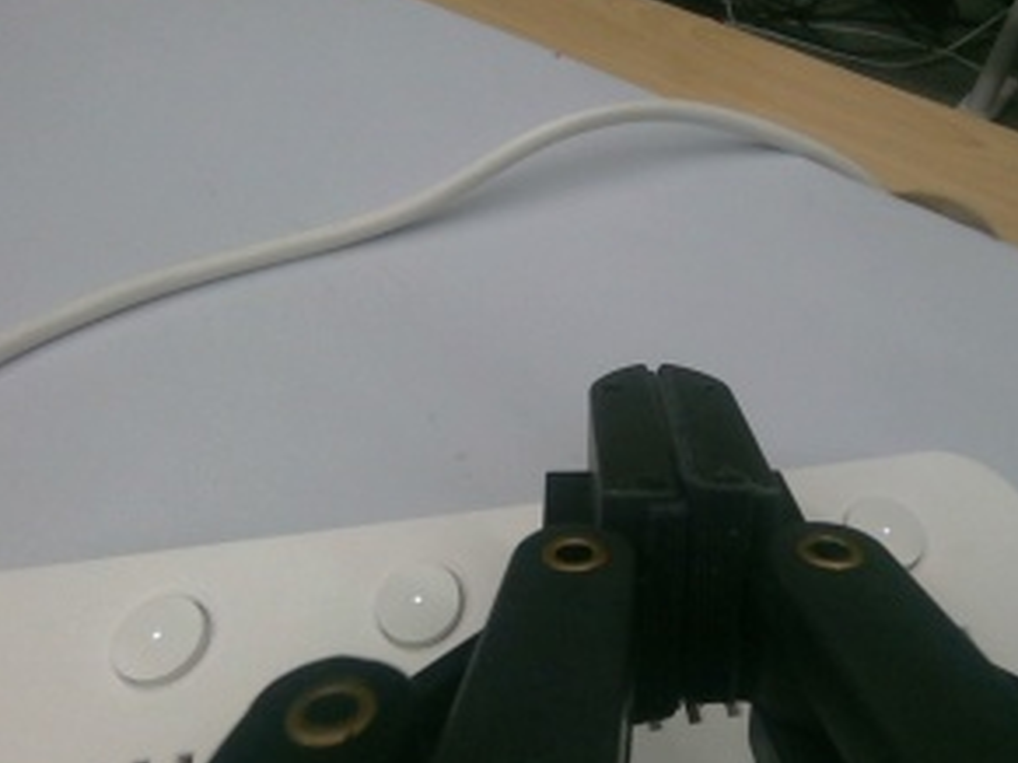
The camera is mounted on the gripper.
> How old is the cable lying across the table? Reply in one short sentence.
I can't tell the cable's age from the photo.
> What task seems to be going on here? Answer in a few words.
Possibly pressing a round button
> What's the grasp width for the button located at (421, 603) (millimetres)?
15
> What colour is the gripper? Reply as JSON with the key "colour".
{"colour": "black"}
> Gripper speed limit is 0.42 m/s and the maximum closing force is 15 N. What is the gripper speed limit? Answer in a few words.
0.42 m/s
